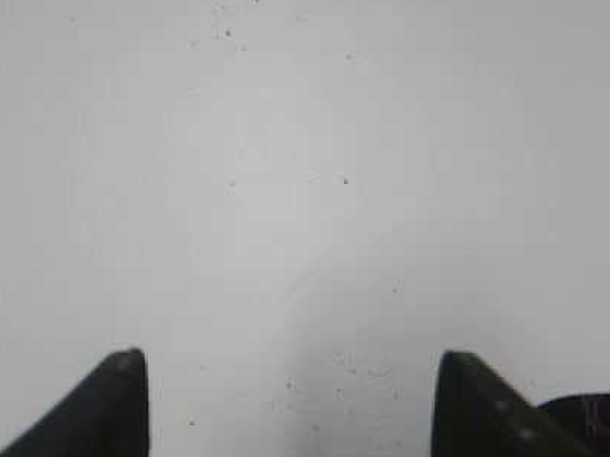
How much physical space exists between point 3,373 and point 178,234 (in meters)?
0.096

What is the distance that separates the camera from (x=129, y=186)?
12.96 inches

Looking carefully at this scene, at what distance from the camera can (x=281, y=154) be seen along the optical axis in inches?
12.95

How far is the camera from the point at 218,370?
31.8 cm

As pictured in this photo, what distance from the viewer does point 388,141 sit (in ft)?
1.077

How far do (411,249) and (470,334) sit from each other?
0.140ft

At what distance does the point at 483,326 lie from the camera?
1.041ft

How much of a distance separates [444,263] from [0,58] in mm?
222

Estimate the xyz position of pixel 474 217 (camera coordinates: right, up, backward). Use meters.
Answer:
(0.073, 0.005, -0.323)

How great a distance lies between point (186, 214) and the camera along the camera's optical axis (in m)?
0.327

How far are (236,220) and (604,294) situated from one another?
0.518 feet

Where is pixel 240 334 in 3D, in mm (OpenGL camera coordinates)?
(-28, -45, -320)

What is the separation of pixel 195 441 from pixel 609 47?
246mm

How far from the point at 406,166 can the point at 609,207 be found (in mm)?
86

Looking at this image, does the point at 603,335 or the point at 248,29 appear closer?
the point at 603,335

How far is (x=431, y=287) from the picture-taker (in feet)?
1.049

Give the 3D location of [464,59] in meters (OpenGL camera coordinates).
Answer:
(0.070, 0.075, -0.331)

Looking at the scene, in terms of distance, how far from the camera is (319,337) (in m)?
0.319

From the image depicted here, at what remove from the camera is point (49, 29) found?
339mm
